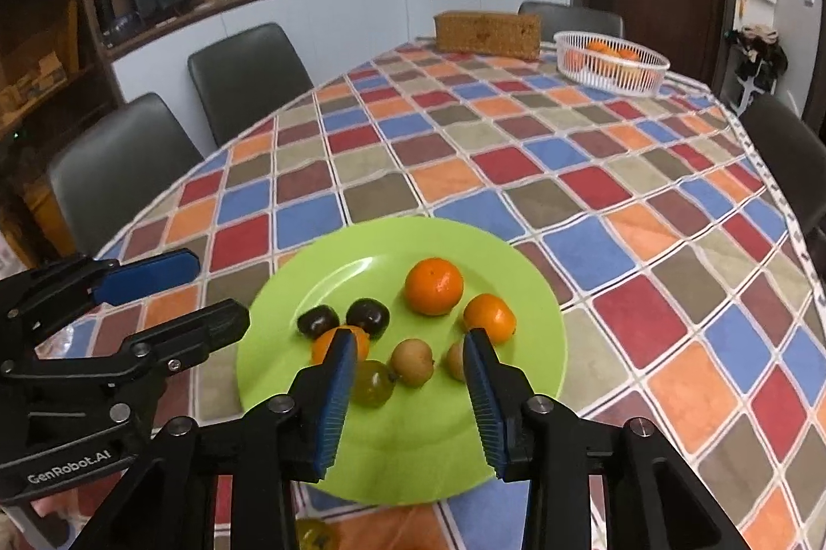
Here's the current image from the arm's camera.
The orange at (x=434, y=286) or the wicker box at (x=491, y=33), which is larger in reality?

the wicker box

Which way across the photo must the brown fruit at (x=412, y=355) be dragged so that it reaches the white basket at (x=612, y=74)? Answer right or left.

right

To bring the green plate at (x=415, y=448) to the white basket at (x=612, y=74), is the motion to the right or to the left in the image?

right

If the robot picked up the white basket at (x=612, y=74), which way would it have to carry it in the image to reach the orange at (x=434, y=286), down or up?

down

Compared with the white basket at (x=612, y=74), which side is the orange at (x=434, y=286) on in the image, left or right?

left

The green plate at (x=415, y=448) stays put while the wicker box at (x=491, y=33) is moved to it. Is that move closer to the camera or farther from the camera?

closer

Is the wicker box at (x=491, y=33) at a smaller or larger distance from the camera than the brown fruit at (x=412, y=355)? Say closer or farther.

farther

